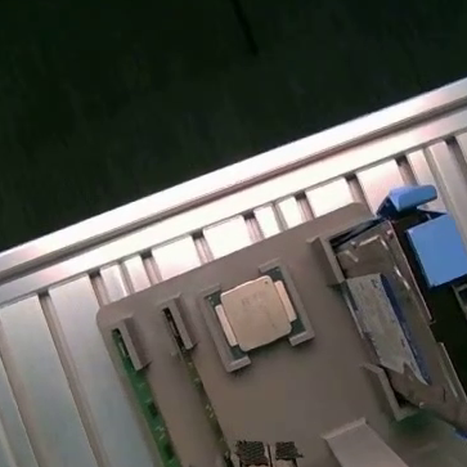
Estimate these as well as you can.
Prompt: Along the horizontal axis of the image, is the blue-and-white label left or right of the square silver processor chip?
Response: right

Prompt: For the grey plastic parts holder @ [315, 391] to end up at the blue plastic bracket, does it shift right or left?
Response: right

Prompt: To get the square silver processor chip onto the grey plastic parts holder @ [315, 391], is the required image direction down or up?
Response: down

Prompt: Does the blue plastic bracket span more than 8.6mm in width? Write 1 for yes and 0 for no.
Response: 1

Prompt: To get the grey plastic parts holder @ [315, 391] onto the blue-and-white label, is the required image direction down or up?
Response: up

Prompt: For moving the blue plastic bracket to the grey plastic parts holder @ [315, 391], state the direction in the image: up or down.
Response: down

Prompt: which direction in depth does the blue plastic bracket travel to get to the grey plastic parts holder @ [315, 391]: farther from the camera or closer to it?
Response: farther

